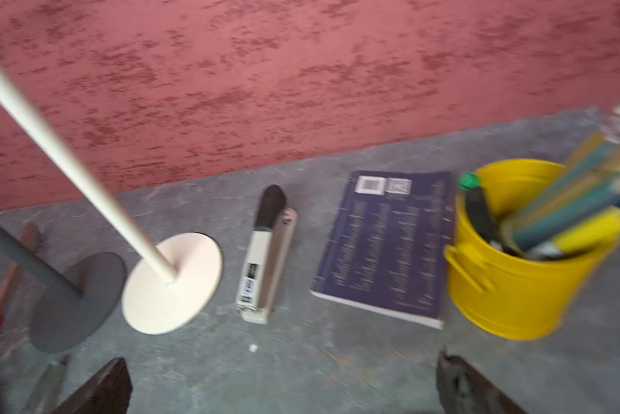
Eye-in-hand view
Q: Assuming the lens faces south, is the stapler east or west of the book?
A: East
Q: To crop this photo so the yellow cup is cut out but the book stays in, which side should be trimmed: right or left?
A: Right
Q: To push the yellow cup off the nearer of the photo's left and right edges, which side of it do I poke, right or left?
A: Left
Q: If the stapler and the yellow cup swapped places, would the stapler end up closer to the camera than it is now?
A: Yes
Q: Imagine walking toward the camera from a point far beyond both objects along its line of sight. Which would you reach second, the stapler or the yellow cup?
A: The yellow cup
